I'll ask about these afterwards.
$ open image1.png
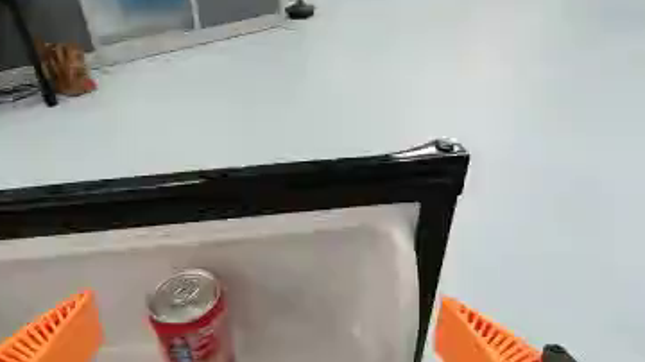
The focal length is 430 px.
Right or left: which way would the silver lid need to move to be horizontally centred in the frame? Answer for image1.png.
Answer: Right.
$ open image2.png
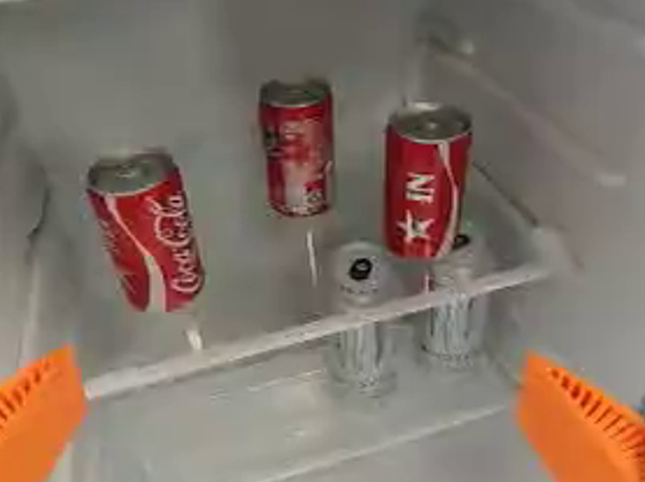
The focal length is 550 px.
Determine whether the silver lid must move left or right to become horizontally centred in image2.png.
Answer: Left.
